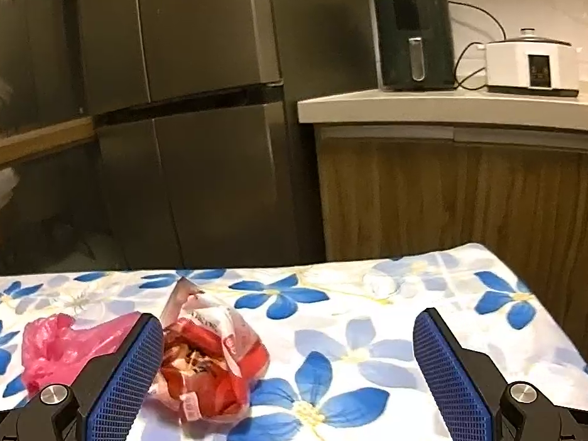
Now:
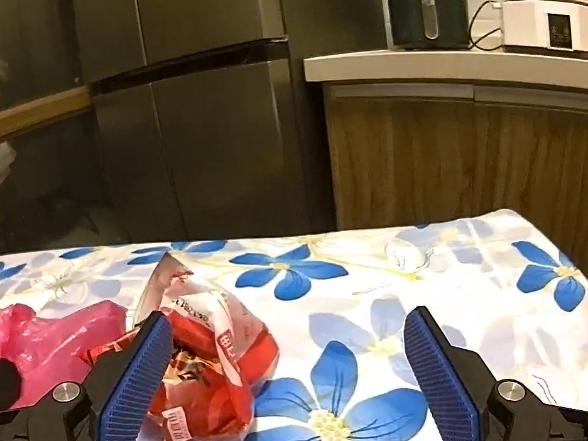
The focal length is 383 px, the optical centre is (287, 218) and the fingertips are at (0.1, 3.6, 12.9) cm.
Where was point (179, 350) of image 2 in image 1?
[192, 350]
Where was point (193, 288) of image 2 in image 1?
[204, 303]
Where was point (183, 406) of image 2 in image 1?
[196, 391]
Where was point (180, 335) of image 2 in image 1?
[194, 338]
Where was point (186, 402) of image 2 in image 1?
[198, 389]
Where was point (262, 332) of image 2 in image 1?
[256, 342]
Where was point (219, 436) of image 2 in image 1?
[223, 417]
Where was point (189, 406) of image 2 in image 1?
[200, 392]
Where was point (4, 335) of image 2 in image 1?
[50, 337]
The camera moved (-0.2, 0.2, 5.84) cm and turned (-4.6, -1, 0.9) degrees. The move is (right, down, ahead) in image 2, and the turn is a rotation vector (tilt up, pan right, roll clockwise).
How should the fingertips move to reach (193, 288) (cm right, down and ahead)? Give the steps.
Match in image 1: (204, 303)
Lens distortion: small
Without the rotation = (204, 303) rotated by (4.6, 1, -0.9) degrees = (213, 272)
Disparity in x = 213 − 193 = 20 px
Pixels from centre = 213 − 287 = -74 px
Depth = (focal length × move right − pixels from centre × move ahead) ÷ disparity = (383 × (-0.2) − (-74) × 5.84) ÷ 20 = (-76.6 − (-432.16)) ÷ 20 = 355.56 ÷ 20 = 17.8 cm
Right of the camera = (x − centre x) × depth ÷ focal length = (193 − 287) × 17.8 ÷ 383 = -4.4 cm
Down from the camera = (y − centre y) × depth ÷ focal length = (288 − 218) × 17.8 ÷ 383 = 3.3 cm
From the fingertips = (right, down, depth) − fingertips = (-4.4, 3.3, 17.8) − (0.1, 3.6, 12.9) = (-4.5, -0.3, 4.9) cm
Between the fingers? no
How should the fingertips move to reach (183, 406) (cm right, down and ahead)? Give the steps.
Match in image 1: (196, 391)
Lens distortion: significant, but it mostly cancels in the depth
Without the rotation = (196, 391) rotated by (4.6, 1, -0.9) degrees = (208, 356)
Disparity in y = 356 − 406 = -50 px
Pixels from centre = 356 − 218 = 138 px
Depth = (focal length × move down − pixels from centre × move ahead) ÷ disparity = (383 × 0.2 − 138 × 5.84) ÷ (-50) = (76.6 − 805.92) ÷ (-50) = -729.32 ÷ (-50) = 14.6 cm
Right of the camera ≈ -4.5 cm
Down from the camera ≈ 8.1 cm
From the fingertips = (right, down, depth) − fingertips = (-4.5, 8.1, 14.6) − (0.1, 3.6, 12.9) = (-4.6, 4.5, 1.7) cm
Between the fingers? no
